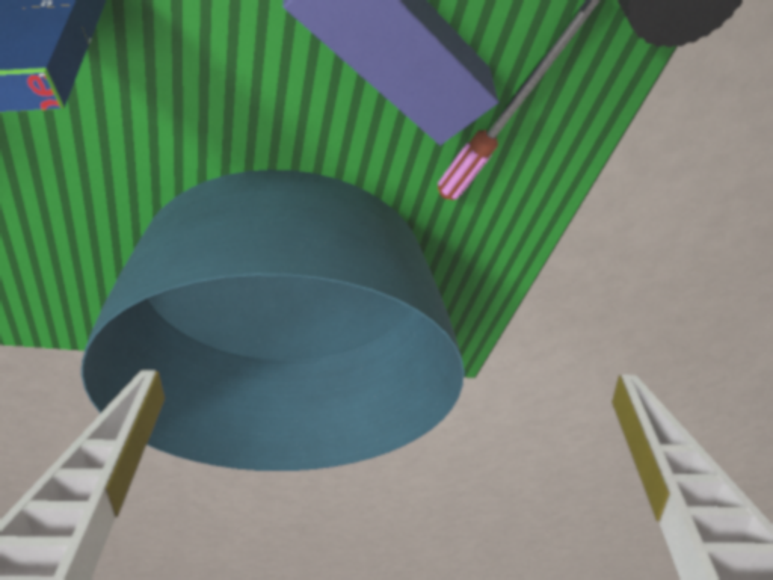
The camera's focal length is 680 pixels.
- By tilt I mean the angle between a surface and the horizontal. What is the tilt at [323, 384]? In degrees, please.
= 78
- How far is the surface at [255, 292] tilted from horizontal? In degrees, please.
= 0
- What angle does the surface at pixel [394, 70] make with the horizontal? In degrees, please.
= 0
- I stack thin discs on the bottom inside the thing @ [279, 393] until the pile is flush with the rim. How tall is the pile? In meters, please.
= 0.079
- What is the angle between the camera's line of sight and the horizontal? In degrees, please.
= 39
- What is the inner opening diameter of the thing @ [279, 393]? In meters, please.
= 0.202
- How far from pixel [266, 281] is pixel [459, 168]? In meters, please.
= 0.144
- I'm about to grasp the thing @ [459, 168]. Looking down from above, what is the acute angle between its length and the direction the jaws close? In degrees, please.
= 63
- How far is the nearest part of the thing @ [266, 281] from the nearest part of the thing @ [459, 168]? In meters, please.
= 0.028
